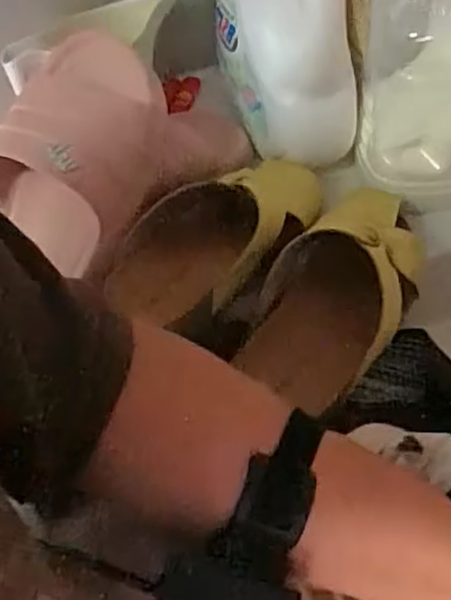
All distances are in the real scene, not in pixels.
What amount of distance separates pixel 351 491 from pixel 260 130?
34.5 cm

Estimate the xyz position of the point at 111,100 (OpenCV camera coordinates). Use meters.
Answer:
(-0.091, -0.160, 0.553)

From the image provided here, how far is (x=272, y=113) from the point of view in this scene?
0.584 metres

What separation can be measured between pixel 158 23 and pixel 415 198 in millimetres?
310

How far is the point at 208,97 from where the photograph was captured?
0.730 m

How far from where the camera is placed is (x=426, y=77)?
53.4 cm

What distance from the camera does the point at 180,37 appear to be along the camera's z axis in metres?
0.684

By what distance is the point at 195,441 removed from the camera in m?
0.363

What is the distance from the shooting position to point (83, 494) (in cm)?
35.0

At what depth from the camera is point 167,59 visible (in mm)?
707

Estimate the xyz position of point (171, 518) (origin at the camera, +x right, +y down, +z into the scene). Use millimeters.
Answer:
(-24, 102, 363)

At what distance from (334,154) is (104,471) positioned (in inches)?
14.43

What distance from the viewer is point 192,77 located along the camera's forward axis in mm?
718

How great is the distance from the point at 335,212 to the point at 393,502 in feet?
0.845

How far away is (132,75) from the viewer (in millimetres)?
554

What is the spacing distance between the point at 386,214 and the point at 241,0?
0.746 ft

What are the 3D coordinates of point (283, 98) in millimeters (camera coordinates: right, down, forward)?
(48, -170, 565)
